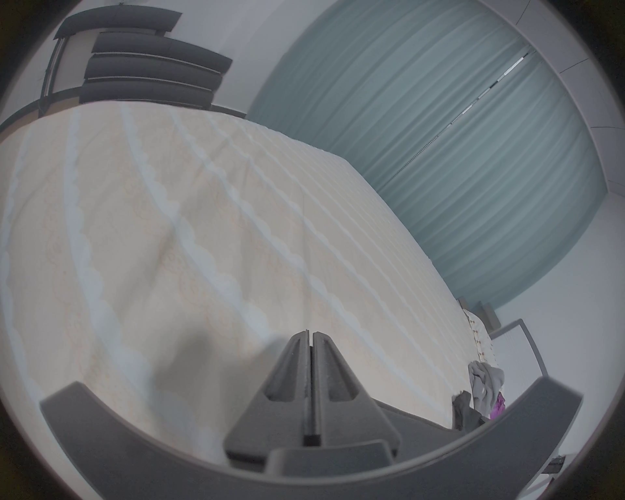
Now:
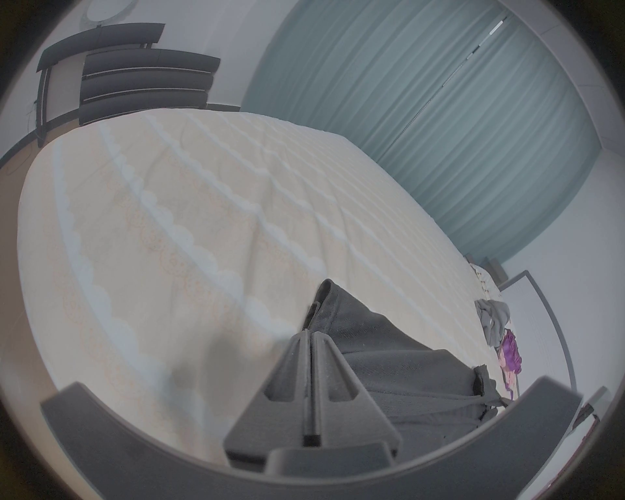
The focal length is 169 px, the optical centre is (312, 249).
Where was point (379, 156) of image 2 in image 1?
[380, 185]
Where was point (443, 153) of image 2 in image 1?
[449, 189]
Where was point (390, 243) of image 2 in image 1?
[382, 332]
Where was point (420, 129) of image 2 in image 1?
[428, 162]
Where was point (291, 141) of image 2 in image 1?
[266, 155]
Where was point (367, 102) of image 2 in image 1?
[376, 127]
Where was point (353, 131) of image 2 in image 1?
[356, 156]
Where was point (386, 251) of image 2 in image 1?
[374, 354]
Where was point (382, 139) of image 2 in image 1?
[386, 168]
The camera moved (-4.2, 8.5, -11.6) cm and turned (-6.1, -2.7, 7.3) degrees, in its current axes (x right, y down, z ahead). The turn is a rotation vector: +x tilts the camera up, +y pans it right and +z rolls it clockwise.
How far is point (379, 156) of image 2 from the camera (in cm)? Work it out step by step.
Same point in image 1: (380, 185)
Lens distortion: too large to triangulate
Estimated depth ≈ 128.8 cm
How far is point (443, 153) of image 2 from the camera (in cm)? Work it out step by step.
Same point in image 1: (449, 189)
Lens distortion: too large to triangulate
Estimated depth ≈ 103.6 cm
